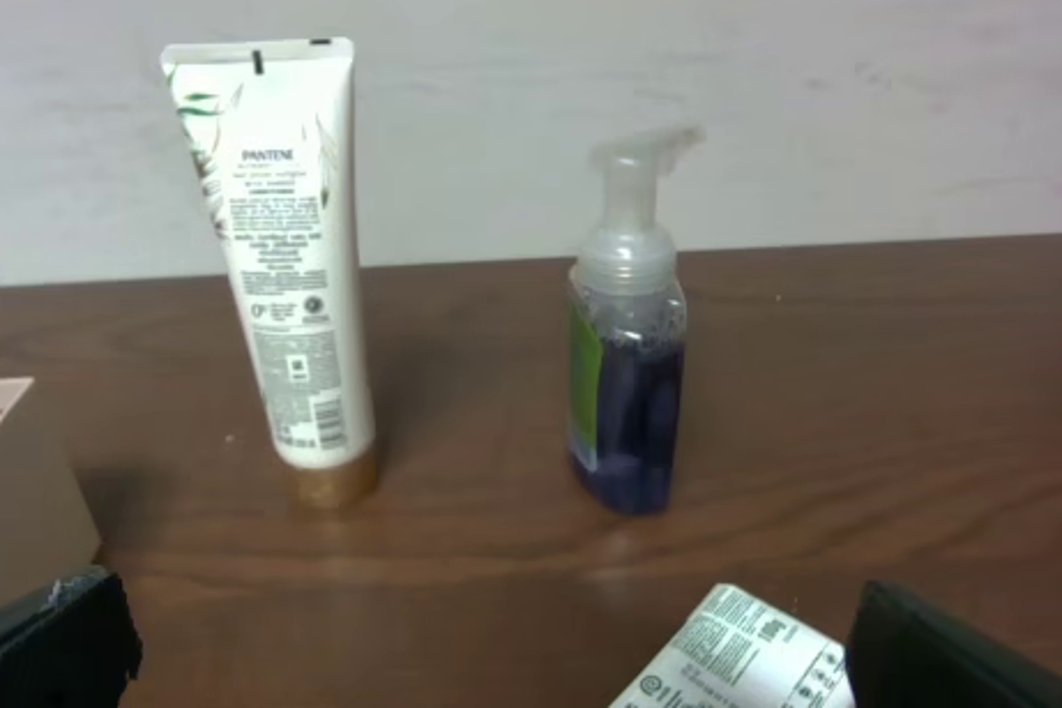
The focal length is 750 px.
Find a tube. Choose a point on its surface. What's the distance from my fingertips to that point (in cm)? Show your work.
Where the fingertips would meet: at (477, 638), depth ≈ 9.5 cm
Tube: at (263, 93), depth ≈ 28.4 cm
Ahead = object depth - fingertip depth = 28.4 - 9.5 = 18.9 cm
Right of the fingertips ≈ -8.2 cm
Down from the fingertips ≈ -13.8 cm
Total distance = √(ahead² + right² + down²) = √(18.9² + (-8.2)² + (-13.8)²) = 24.8 cm
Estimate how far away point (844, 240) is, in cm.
61.8
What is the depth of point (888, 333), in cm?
49.2
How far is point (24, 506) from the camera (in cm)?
29.2
